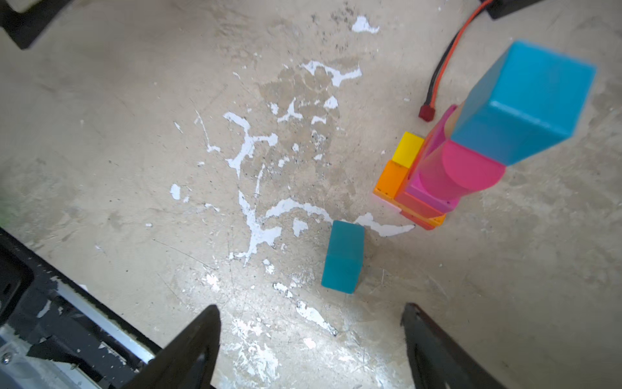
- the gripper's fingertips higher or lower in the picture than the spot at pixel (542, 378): higher
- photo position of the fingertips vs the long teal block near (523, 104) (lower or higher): lower
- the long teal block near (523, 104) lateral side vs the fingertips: right
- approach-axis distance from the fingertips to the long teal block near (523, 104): 2.1 centimetres
